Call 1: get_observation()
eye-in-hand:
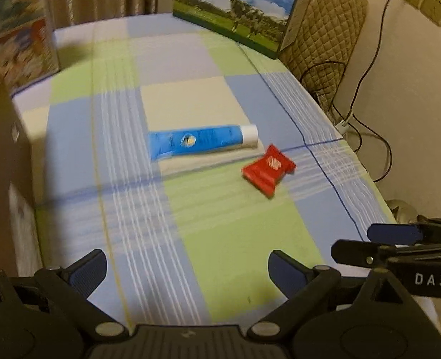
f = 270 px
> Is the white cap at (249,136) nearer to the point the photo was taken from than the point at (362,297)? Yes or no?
no
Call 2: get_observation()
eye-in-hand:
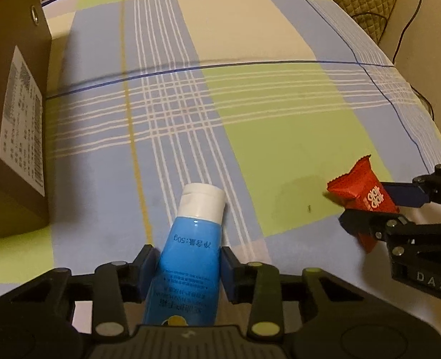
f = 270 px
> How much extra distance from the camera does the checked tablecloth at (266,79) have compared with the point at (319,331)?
7.8 in
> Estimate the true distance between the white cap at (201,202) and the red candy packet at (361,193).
4.7 in
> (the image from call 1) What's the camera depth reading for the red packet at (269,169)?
12.8 in
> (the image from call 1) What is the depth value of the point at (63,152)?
11.8 in
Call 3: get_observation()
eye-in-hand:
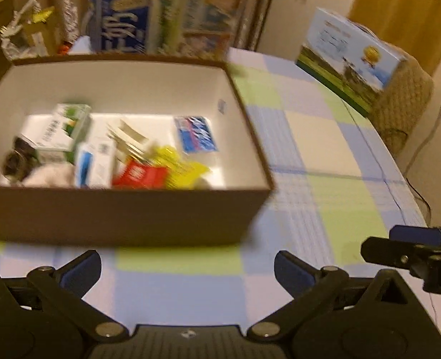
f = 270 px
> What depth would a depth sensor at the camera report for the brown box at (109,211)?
8.8 in
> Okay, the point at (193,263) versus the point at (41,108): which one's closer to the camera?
the point at (193,263)
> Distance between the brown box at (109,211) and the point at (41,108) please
11.5 in
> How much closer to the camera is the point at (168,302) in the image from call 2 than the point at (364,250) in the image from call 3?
2.2 in
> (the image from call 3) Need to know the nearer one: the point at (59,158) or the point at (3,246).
the point at (3,246)
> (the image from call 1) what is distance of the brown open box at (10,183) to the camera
7.3 in
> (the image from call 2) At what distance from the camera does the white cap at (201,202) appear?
6.0 in
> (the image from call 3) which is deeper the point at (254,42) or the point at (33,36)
the point at (254,42)
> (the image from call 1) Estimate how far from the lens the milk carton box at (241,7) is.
18.1 in
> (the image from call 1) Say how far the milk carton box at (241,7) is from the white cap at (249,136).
12.3 in
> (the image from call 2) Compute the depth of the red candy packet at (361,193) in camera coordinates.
7.0 in
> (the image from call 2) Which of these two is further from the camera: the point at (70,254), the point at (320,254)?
the point at (320,254)
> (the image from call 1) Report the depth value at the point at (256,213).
12.2 in
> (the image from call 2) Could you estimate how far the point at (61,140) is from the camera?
7.6 in
